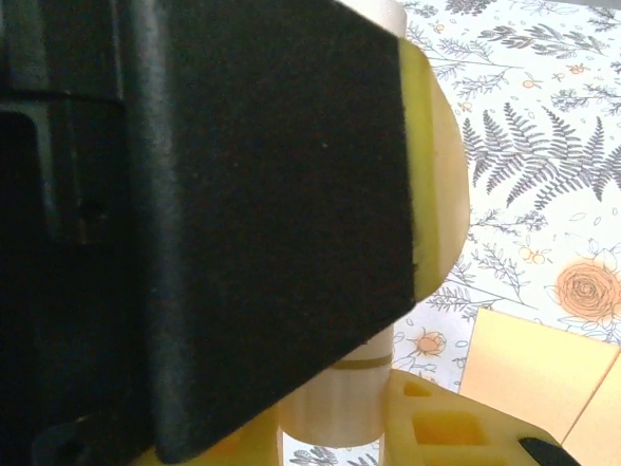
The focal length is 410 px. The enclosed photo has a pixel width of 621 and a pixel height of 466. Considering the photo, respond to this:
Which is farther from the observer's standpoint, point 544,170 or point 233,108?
point 544,170

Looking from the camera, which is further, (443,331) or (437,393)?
(443,331)

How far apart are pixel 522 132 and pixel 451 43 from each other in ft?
0.394

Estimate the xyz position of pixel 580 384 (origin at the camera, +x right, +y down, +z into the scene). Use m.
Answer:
(0.180, 0.100, 0.265)

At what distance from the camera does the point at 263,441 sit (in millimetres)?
64

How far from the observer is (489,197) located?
0.330 metres

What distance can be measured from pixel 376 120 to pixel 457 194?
0.064 ft

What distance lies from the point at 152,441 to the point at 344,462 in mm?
275

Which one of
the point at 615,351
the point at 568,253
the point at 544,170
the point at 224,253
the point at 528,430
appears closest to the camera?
the point at 224,253

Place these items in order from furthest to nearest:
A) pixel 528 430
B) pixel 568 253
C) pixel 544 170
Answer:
pixel 544 170 > pixel 568 253 > pixel 528 430

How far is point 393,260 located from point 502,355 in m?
0.275

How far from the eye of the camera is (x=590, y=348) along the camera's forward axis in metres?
0.272

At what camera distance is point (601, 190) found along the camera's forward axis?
1.022 ft

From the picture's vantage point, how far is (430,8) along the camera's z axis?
42.1cm

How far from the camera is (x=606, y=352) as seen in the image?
10.57 inches

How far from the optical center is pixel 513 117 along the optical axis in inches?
13.87

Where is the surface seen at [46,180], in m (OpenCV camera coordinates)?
(-0.025, -0.005, 0.040)

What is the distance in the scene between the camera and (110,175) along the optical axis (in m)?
0.042

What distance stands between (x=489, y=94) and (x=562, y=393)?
0.253 meters

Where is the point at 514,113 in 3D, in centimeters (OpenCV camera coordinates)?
(17.8, -10.4, 35.4)

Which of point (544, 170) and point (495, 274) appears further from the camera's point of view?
point (544, 170)

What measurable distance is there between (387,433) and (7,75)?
67mm

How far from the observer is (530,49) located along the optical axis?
1.231ft
